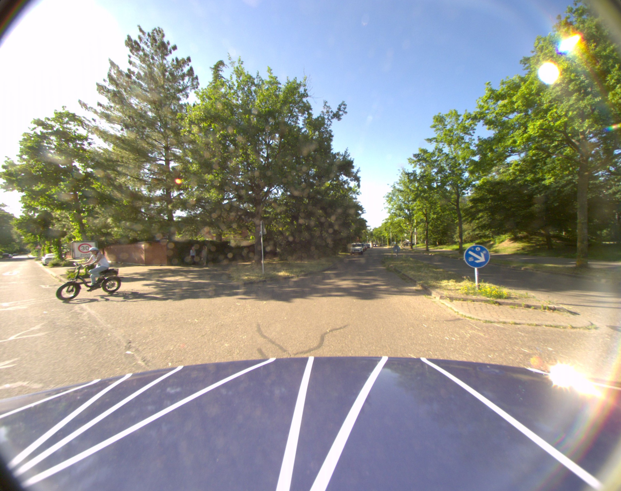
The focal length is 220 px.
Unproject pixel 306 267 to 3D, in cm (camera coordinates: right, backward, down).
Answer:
(-37, -1470, 134)

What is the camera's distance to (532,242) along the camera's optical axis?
927 inches

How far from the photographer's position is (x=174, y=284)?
10.4 metres

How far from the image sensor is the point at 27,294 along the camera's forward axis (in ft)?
29.2

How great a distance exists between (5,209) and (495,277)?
131 metres

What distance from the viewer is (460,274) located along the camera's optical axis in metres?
10.2

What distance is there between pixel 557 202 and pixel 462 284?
2087 cm

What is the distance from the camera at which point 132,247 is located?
19.7 meters

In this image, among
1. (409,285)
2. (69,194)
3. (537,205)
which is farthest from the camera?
(537,205)

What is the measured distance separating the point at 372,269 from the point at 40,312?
13452 millimetres

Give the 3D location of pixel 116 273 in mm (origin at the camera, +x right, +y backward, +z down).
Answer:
(-7349, -8207, 959)

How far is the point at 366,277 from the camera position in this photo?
998cm

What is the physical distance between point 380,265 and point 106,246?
29800 millimetres

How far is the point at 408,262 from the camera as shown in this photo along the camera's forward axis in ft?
46.1

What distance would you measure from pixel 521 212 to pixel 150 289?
26584mm

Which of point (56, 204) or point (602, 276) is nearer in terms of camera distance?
point (602, 276)

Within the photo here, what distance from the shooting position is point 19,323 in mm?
5297

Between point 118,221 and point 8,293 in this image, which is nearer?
point 8,293

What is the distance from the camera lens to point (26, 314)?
240 inches

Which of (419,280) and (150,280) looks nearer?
(419,280)

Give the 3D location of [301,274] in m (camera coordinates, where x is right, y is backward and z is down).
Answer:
(-0.57, -11.81, 1.45)

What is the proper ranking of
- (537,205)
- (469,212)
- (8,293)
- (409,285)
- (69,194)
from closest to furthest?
(409,285) → (8,293) → (69,194) → (537,205) → (469,212)

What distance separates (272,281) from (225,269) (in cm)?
697
